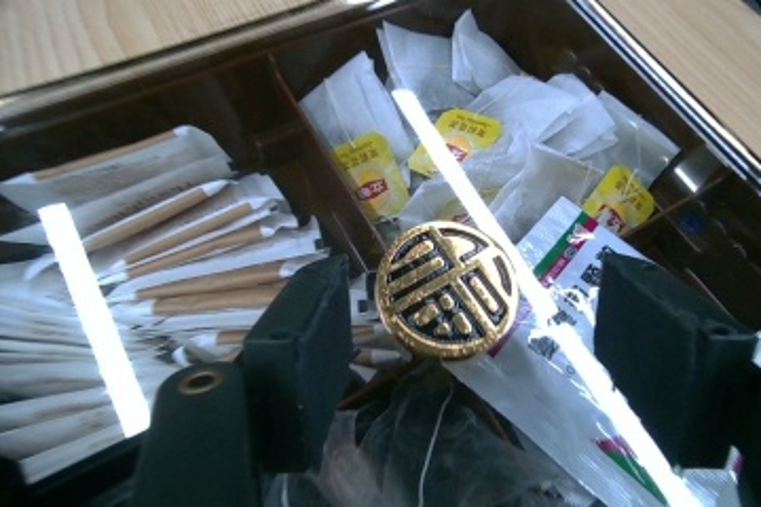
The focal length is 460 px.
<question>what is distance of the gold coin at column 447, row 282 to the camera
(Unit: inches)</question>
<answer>4.9 inches</answer>
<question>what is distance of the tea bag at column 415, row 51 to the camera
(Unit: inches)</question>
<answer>7.4 inches</answer>
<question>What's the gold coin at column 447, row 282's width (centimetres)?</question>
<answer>3.8 centimetres</answer>
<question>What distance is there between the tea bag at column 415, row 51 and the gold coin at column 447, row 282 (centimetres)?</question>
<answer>11.1 centimetres</answer>
